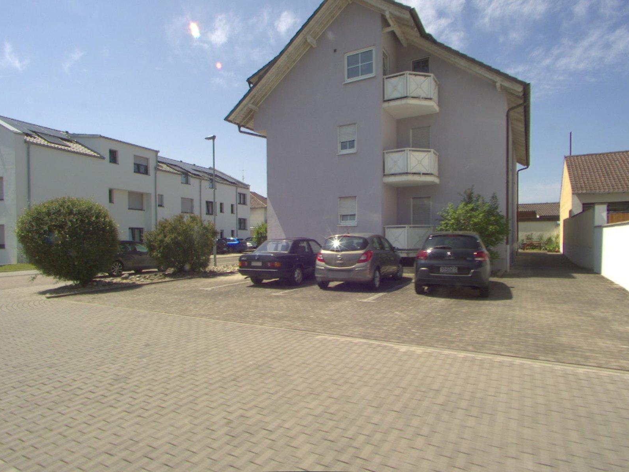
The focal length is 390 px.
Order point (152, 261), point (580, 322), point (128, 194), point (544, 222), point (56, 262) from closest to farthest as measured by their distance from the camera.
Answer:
1. point (580, 322)
2. point (56, 262)
3. point (152, 261)
4. point (128, 194)
5. point (544, 222)

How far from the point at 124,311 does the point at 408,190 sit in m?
12.5

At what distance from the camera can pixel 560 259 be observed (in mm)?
25124

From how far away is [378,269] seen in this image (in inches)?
408

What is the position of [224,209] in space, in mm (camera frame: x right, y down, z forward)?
(-9943, -2778, 42449)

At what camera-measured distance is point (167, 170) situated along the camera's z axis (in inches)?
1353

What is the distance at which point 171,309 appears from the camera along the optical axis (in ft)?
25.9

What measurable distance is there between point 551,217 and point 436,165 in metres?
35.1

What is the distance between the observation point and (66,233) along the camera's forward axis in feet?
35.1

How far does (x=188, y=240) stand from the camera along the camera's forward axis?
1478 centimetres

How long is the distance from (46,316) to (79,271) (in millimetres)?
4272

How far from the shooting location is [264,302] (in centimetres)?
855

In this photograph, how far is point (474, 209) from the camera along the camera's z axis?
14375 mm

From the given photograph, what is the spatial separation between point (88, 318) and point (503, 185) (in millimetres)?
14329

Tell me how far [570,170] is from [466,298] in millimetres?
21645

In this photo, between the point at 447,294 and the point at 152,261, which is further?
the point at 152,261

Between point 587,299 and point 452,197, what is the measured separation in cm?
781

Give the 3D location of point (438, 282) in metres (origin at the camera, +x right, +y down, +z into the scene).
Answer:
(2.85, 1.02, 8.91)

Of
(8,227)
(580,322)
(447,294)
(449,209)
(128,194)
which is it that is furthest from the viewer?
(128,194)

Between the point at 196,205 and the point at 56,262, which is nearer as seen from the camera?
the point at 56,262

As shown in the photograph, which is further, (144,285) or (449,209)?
(449,209)

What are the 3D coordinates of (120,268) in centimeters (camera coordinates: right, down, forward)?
(-797, 130, 1569)

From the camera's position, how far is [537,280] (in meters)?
12.4
